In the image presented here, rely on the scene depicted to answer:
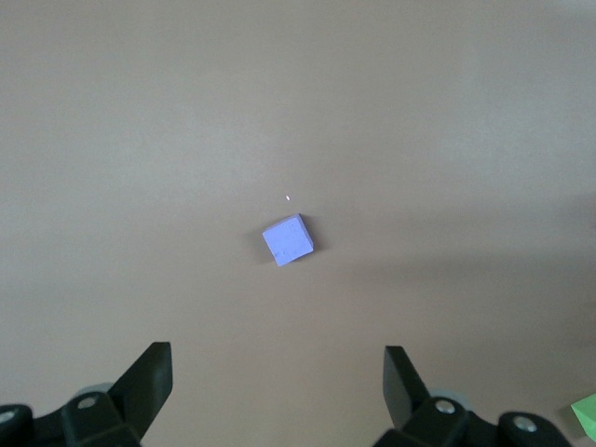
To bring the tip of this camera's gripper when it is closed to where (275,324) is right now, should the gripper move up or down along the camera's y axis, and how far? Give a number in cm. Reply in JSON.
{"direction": "down", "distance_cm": 11.2}

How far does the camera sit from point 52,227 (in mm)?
643

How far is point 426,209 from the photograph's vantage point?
60.9 centimetres

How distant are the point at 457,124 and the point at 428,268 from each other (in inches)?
9.67

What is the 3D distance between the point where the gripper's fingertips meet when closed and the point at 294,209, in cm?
46.5

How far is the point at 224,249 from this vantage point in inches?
24.95

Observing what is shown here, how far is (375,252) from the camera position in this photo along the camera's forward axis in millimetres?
622

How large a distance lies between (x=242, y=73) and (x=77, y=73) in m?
0.28

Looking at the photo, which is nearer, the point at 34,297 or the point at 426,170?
the point at 426,170

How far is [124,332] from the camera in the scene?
0.66m

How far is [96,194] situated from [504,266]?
0.72 meters

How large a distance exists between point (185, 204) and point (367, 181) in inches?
12.40

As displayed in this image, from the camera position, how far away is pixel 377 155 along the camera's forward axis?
0.60 meters

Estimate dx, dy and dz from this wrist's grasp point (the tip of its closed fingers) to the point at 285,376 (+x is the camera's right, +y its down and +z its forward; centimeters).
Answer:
(-1.8, 21.1, 49.5)

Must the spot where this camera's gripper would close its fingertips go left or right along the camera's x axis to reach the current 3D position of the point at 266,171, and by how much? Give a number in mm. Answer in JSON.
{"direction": "left", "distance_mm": 48}

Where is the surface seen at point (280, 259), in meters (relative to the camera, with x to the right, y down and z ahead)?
(-0.032, 0.050, 0.573)

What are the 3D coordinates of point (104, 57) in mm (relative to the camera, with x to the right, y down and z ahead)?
(-330, -287, 602)

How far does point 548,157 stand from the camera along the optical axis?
59.1 cm

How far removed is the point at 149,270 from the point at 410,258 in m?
0.46

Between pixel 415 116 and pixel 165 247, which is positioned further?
pixel 165 247

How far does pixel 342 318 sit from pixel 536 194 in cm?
39.0

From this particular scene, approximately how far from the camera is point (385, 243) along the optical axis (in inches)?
24.39

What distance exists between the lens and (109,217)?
636 mm

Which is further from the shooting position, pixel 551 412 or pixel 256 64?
pixel 551 412

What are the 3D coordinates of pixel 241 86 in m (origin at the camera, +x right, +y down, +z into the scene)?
(-0.098, -0.235, 0.598)
